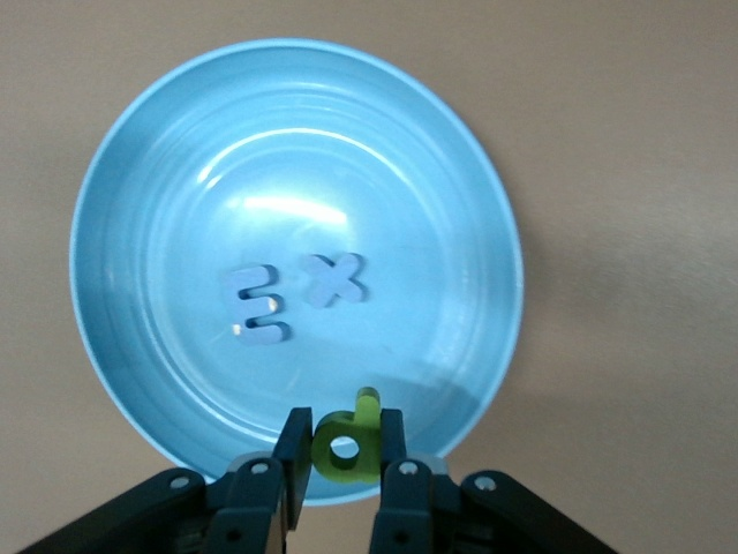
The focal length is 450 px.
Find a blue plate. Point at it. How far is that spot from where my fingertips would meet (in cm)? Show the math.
Where the fingertips would meet: pixel (344, 451), depth ≈ 16.4 cm
Blue plate: pixel (295, 236), depth ≈ 20.4 cm
Forward = object depth − fingertip depth = 20.4 − 16.4 = 4.0 cm
Right of the fingertips ≈ -2.5 cm
Down from the fingertips ≈ -8.3 cm
Total distance = √(forward² + right² + down²) = √(4.0² + (-2.5)² + (-8.3)²) = 9.5 cm
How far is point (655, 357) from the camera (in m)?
0.196
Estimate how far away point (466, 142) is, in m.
0.168
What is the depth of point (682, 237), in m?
0.187
